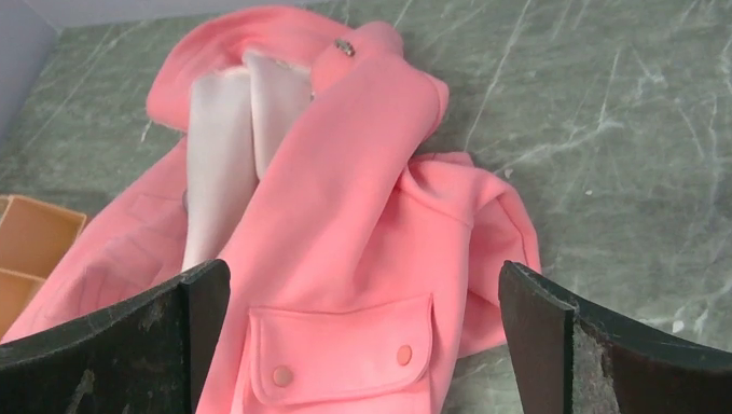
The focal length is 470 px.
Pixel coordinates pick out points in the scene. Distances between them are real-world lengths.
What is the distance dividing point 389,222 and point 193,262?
0.17 m

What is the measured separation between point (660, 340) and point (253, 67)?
0.50 metres

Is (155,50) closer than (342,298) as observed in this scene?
No

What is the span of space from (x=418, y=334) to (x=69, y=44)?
2.575 feet

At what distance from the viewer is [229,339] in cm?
37.2

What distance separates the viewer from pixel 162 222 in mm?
461

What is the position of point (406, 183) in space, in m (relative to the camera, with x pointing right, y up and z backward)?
(0.035, 0.019, -0.393)

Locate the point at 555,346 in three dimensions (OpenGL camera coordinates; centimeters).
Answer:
(4.1, -3.0, -9.9)

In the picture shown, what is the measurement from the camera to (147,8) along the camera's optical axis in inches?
29.08

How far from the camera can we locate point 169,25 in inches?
28.70

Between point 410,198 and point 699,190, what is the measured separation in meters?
0.26

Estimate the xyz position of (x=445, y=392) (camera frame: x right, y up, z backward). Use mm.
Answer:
(62, -144, -358)

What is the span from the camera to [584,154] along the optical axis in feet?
1.45

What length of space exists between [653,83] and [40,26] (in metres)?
0.94

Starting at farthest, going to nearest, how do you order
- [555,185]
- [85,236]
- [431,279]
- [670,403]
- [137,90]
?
[137,90]
[85,236]
[555,185]
[431,279]
[670,403]

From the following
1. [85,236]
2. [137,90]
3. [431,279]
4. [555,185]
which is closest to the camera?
[431,279]

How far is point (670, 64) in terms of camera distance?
0.45 m

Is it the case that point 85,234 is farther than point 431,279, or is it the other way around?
point 85,234

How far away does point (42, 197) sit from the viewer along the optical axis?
0.66 metres

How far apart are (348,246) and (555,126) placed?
0.25m

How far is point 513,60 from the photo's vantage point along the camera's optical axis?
510 millimetres

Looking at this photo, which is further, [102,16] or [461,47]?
[102,16]

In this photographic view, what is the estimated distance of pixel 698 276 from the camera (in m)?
0.37
